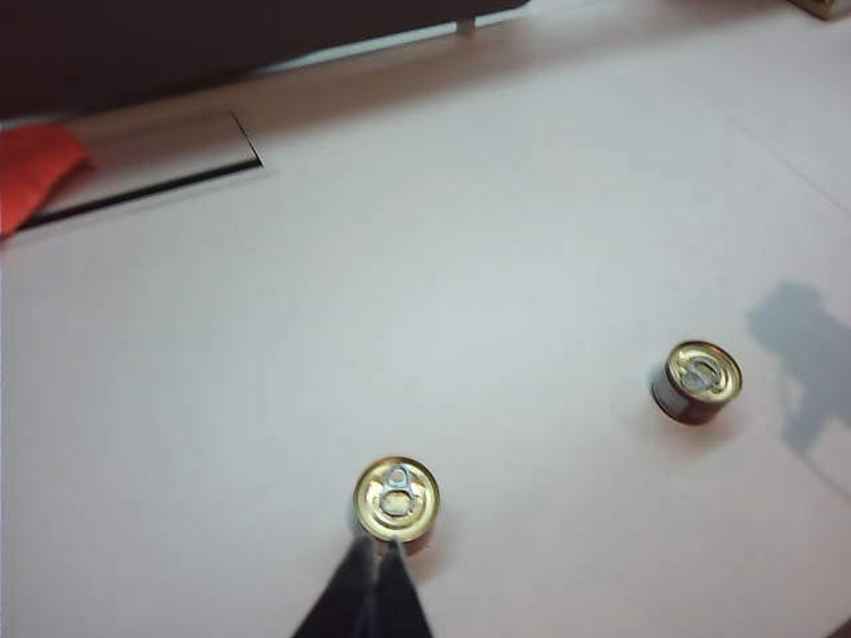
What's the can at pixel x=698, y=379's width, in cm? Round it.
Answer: 7
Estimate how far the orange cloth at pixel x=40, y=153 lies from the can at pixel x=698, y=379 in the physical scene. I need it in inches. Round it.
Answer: 24
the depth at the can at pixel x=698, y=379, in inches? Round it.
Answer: 18
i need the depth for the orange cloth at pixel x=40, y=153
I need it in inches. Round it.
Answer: 22
